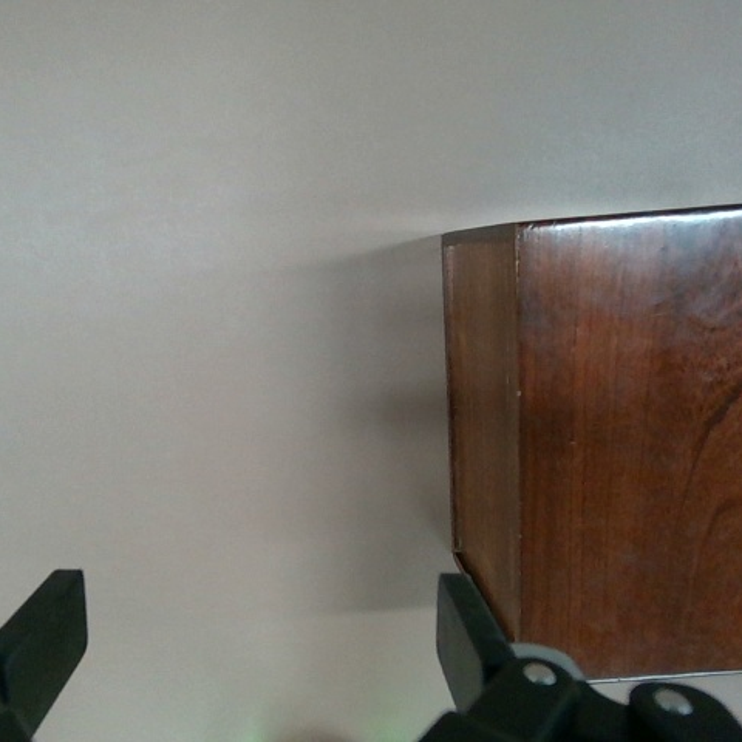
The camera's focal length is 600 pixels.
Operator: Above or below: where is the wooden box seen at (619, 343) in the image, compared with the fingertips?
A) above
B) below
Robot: A
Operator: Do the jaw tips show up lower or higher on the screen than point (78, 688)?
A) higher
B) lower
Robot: A
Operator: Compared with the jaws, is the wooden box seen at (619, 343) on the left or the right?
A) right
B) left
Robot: A
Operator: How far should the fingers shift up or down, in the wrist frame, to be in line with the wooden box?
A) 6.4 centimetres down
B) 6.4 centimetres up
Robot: B
